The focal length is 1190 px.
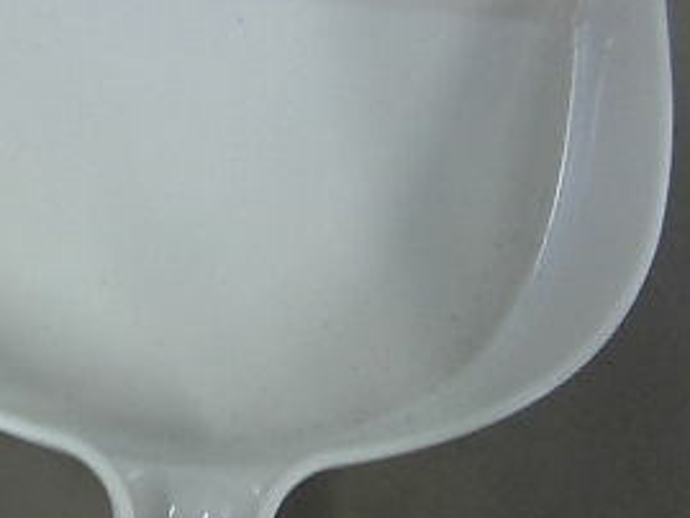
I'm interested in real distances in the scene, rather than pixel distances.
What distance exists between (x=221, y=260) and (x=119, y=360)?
3.7 centimetres

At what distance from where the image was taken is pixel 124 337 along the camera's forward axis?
287 millimetres

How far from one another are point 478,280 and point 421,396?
1.36 inches

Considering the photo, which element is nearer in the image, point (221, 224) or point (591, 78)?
point (221, 224)

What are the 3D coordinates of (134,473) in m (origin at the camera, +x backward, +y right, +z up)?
(-0.218, -0.039, -0.040)

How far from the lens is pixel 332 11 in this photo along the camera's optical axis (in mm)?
326

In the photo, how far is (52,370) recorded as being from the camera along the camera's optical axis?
280mm

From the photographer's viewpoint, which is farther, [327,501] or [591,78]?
[591,78]

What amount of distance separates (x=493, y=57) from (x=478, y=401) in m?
0.109

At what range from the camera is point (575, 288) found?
11.37 inches

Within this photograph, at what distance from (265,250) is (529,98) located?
82mm

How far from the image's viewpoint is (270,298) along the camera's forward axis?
0.977 ft

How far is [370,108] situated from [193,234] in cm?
5.8

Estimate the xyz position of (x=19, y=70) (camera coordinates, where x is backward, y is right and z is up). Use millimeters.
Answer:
(-304, -84, 49)

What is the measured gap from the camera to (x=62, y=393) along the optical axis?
10.95 inches

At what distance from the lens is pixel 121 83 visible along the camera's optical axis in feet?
1.013

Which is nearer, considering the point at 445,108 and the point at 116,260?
the point at 116,260

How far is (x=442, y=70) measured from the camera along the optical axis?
0.326m

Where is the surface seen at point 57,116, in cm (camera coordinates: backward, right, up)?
(-30.2, -7.4, 3.7)

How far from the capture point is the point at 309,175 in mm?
310

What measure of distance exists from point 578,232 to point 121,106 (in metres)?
0.118
